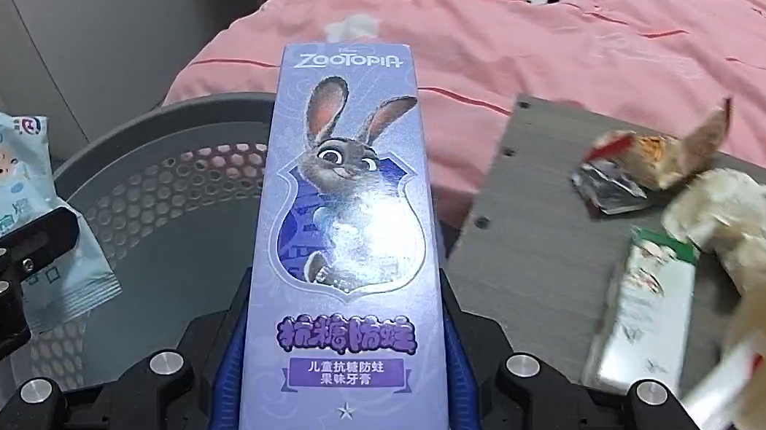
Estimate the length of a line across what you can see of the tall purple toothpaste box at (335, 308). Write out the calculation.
Physical size ~ 4.2 cm
Opposite edges: (247, 308), (441, 308)
Apparent size = 441 - 247 = 194 px
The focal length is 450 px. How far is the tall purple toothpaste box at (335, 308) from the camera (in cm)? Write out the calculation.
Depth = focal length * physical size / apparent size = 450 * 4.2 / 194 = 9.7 cm
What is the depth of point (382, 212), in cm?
10.7
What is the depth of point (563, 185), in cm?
23.8
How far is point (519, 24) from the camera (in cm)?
50.4
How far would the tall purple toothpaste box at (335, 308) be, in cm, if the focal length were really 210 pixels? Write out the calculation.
Depth = focal length * physical size / apparent size = 210 * 4.2 / 194 = 4.5 cm
